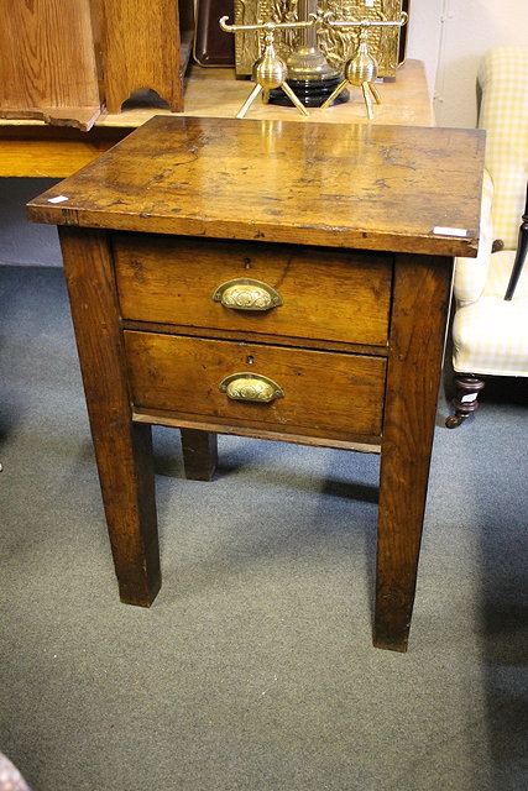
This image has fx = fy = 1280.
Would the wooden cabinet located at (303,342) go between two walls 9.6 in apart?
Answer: no
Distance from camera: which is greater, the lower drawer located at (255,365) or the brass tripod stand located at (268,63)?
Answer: brass tripod stand
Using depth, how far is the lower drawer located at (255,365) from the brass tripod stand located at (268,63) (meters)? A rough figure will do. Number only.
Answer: 0.77
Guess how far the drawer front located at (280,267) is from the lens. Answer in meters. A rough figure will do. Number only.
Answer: 1.86
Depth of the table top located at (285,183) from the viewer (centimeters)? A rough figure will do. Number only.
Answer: 196
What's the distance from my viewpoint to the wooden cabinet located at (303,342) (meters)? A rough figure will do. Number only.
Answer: 1.90
